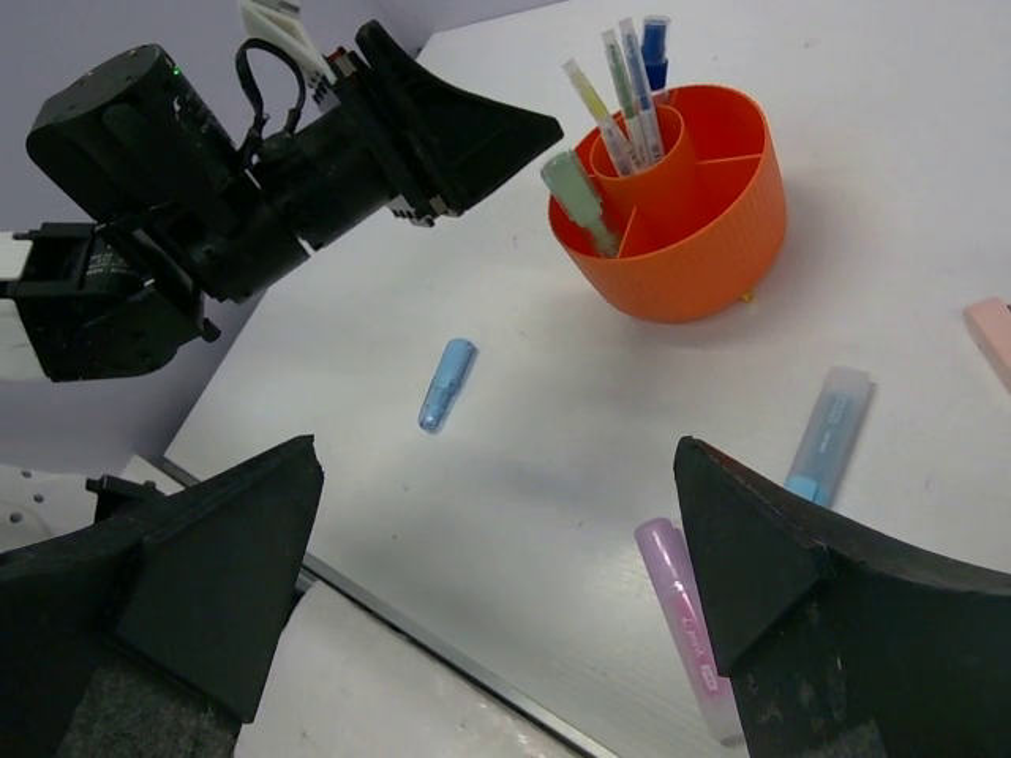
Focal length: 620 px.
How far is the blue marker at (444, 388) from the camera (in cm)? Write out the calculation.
Physical size ≈ 8.4 cm
Opposite edges: (427, 429), (465, 339)
Apparent size = √((465 - 427)² + (429 - 339)²) = 98 px
Distance from the camera = focal length × physical size / apparent size = 620 × 8.4 / 98 = 53.1 cm
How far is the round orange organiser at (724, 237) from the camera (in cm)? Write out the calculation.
Physical size ≈ 13.2 cm
Opposite edges: (575, 262), (775, 160)
Apparent size = √((775 - 575)² + (262 - 160)²) = 225 px
Distance from the camera = focal length × physical size / apparent size = 620 × 13.2 / 225 = 36.4 cm
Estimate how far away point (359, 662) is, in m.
0.442
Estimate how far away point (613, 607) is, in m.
0.374
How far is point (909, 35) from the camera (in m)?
0.467
